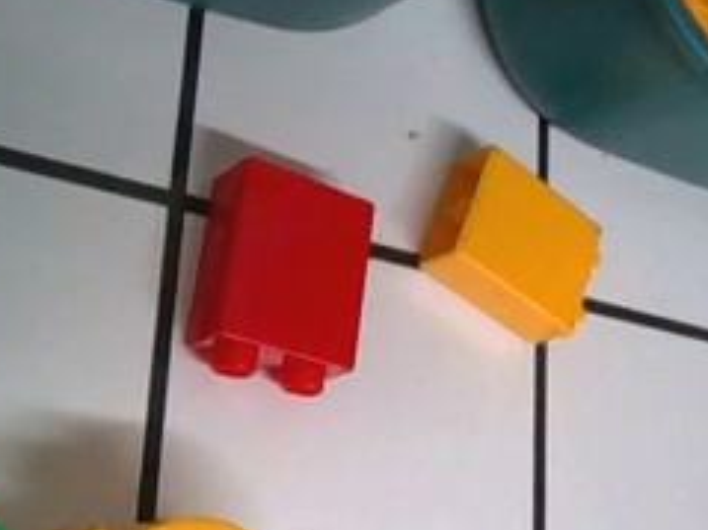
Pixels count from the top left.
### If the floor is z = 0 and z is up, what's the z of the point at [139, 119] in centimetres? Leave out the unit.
0.0

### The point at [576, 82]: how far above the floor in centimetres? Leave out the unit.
2.6

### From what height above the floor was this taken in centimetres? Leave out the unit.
21.5

